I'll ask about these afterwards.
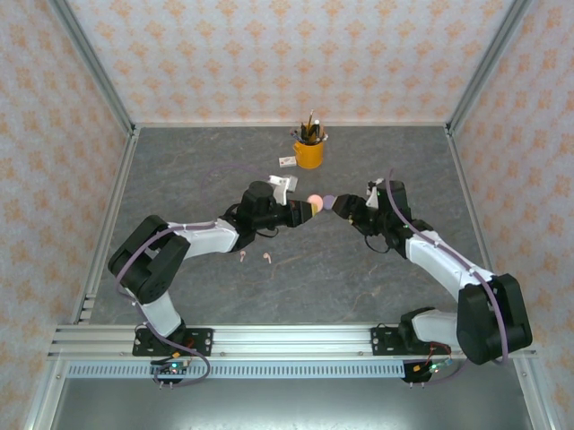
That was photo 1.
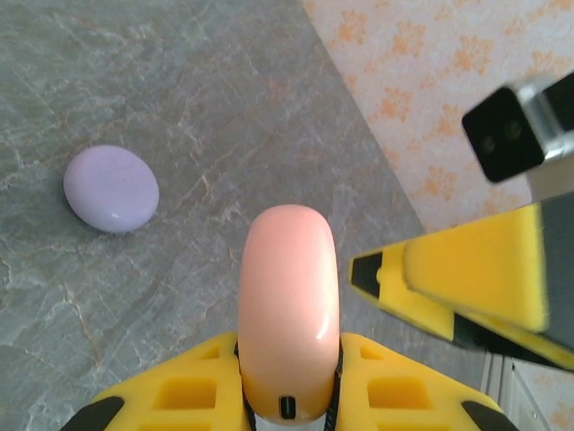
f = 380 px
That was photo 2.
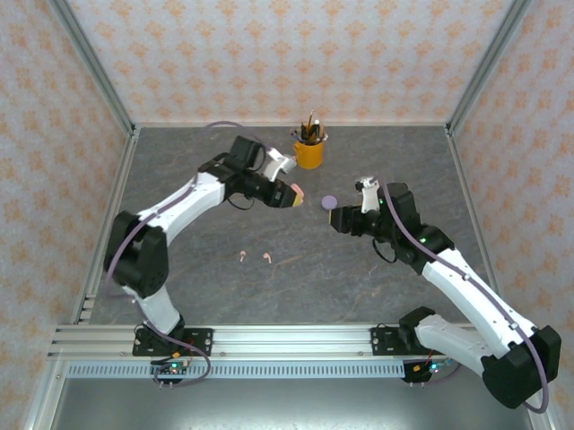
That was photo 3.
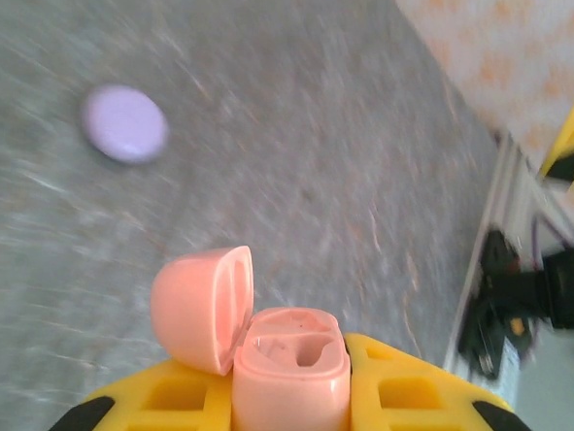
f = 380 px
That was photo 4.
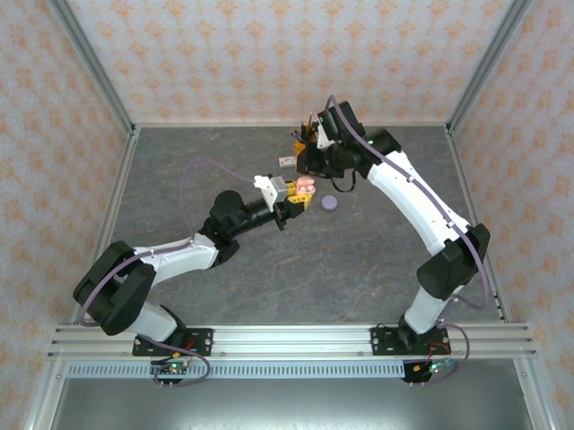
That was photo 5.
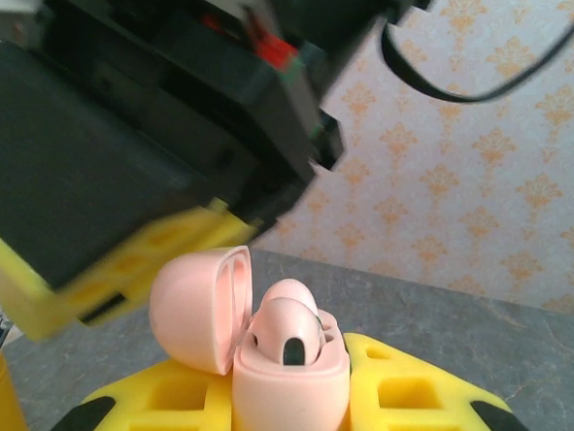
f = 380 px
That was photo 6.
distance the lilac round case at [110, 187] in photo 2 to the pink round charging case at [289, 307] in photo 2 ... 0.16 m
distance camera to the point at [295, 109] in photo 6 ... 0.08 m
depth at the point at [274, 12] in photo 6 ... 0.07 m
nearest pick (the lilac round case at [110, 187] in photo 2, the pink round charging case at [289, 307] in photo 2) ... The pink round charging case
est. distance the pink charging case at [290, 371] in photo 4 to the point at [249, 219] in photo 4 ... 0.24 m
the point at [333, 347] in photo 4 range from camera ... 0.07 m
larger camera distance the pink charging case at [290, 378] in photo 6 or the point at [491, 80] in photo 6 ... The point at [491, 80] in photo 6
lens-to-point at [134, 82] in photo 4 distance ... 0.27 m
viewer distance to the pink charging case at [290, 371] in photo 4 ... 0.06 m
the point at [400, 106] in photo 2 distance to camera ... 0.60 m
